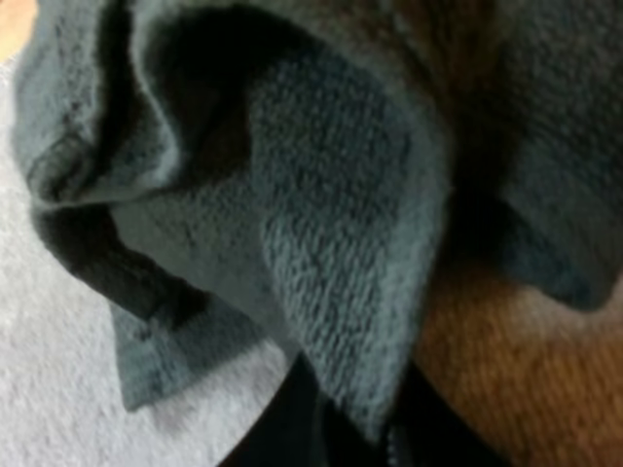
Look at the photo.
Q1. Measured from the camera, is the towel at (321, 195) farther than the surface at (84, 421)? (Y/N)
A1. N

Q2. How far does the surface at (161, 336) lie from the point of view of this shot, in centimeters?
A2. 18.9 cm

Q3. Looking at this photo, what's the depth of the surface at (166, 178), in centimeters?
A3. 12.8 cm

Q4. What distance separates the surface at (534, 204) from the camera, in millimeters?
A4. 110 mm

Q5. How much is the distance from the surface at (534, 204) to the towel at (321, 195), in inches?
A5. 1.6 in

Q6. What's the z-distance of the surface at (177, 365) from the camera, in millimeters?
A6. 187 mm

